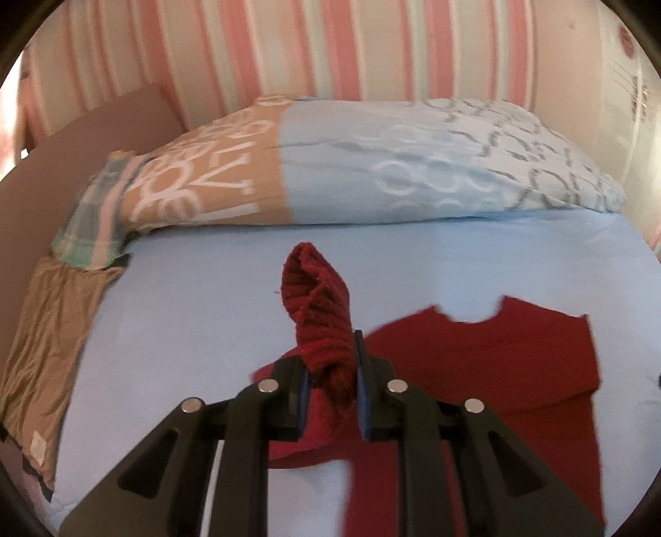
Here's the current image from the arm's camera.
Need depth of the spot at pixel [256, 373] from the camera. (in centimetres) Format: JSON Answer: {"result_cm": 33.8}
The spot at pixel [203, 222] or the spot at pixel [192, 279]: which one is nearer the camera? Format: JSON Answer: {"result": "spot at pixel [192, 279]"}
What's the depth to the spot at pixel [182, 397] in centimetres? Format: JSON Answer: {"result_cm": 31.8}
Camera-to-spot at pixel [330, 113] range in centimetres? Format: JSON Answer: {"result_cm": 67.2}
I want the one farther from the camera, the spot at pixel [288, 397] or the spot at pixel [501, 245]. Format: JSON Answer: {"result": "spot at pixel [501, 245]"}
